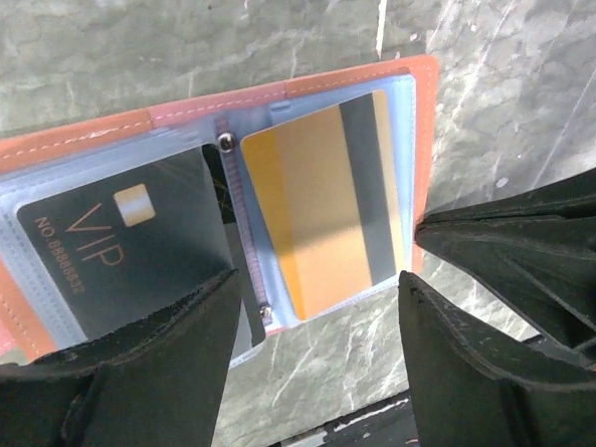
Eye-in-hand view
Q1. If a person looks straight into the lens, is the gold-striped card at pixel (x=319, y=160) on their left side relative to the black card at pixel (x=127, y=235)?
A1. yes

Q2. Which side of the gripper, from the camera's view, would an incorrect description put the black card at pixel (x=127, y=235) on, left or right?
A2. right

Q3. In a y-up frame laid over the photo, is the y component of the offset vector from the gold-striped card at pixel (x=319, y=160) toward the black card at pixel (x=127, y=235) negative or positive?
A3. negative

